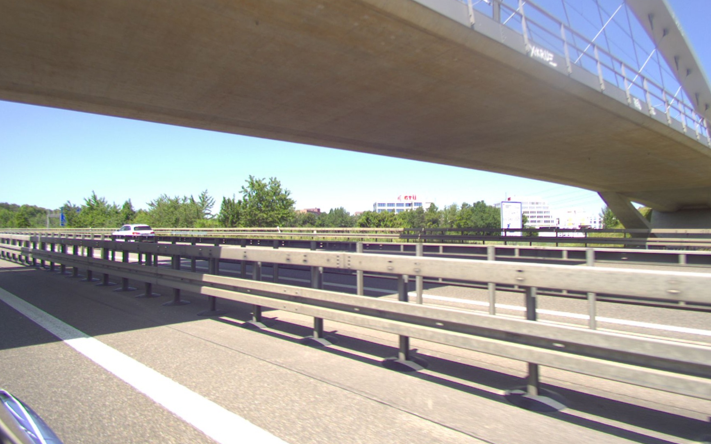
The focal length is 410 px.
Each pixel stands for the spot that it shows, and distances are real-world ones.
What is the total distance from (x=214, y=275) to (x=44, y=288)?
437 cm

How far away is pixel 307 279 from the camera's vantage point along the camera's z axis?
11811mm

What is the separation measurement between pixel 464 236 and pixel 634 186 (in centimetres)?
2180

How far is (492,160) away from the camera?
24282mm

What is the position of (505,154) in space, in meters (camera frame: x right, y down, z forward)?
(8.26, -3.62, 22.49)

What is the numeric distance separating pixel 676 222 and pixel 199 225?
60.2m

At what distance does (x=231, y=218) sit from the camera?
1776 inches

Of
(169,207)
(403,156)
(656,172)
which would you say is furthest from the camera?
(169,207)

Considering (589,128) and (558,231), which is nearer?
(589,128)

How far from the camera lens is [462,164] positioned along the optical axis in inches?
999

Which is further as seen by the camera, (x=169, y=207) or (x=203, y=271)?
(x=169, y=207)

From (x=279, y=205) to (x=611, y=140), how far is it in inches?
1205

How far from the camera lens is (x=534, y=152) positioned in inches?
857

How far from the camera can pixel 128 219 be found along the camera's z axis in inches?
2622

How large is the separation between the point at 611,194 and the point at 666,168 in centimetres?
1205

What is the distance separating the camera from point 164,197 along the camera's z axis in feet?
198

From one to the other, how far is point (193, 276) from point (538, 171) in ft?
81.0

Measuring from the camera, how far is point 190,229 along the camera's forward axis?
173ft

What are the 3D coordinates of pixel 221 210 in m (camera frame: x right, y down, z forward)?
(-15.15, -1.27, 45.93)

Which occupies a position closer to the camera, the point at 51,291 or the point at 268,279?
the point at 51,291

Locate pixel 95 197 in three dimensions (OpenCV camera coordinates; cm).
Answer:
(-4809, -447, 7543)

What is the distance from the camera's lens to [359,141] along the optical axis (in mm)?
18942

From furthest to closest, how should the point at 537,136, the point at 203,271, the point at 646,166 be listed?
1. the point at 646,166
2. the point at 537,136
3. the point at 203,271
